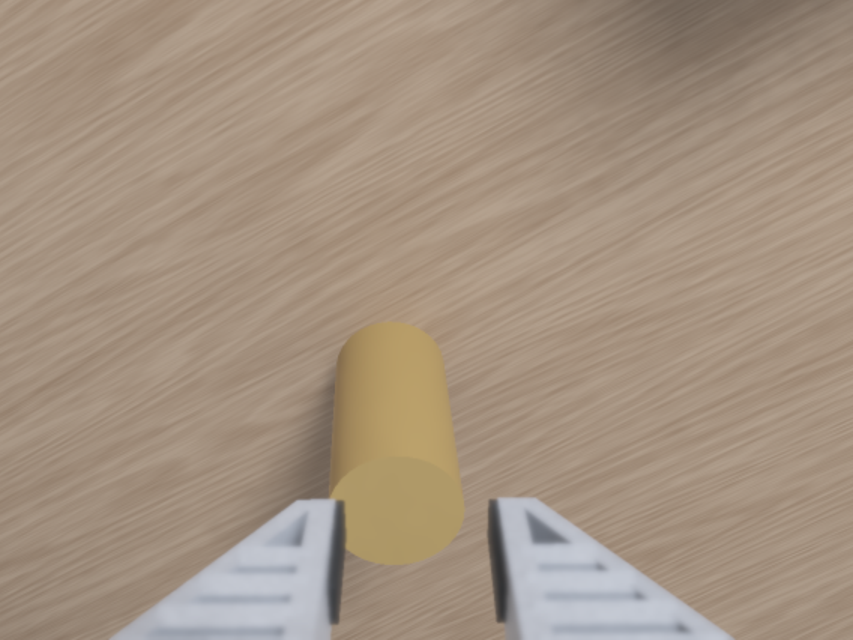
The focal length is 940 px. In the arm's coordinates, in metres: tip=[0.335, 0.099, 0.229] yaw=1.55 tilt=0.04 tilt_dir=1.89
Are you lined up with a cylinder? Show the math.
Cylinder: at (394, 446)
Spot straight below the gripper: (389, 134)
Error right in the image ≈ -0.002 m
Error up in the image ≈ -0.059 m
Image right, in the arm's axes = (cos(yaw), sin(yaw)) = (cos(1.55), sin(1.55)) = (0.021, 1.000)
Image up, in the arm's axes = (-sin(yaw), cos(yaw)) = (-1.000, 0.021)
Move = error right × image right + error up × image up = -0.002 × (0.021, 1.000) + (-0.059) × (-1.000, 0.021) = (0.059, -0.003) m
Goal = tip + move = (0.335, 0.099) + (0.059, -0.003) = (0.394, 0.096) m
Length of the move = √(0.059² + (-0.003)²) = 0.059 m
Lined up (within 0.02 m)? 0.059 ≥ 0.02, so no
